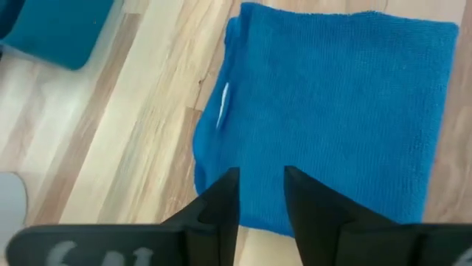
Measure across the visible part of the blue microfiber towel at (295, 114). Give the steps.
Real size ≈ 14.5 cm
Opposite edges: (210, 98), (436, 141)
Size in pixels = √((436 − 210)² + (141 − 98)²) = 230 px
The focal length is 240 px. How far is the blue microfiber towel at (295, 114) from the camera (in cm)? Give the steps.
Depth = focal length × real size / size in pixels = 240 × 14.5 / 230 = 15.1 cm
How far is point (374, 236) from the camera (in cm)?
4.5
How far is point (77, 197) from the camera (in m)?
0.224
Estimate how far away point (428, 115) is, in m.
0.133
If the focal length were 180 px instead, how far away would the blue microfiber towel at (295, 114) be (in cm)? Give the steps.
Depth = focal length × real size / size in pixels = 180 × 14.5 / 230 = 11.3 cm
